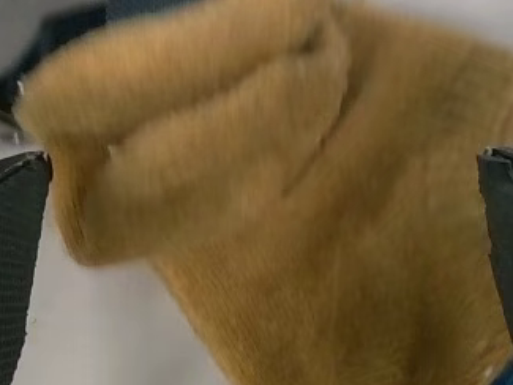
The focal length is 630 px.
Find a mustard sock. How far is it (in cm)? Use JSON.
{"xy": [322, 256], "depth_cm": 12.6}
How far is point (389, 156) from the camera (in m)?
0.136
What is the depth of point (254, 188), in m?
0.127
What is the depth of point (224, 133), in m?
0.120
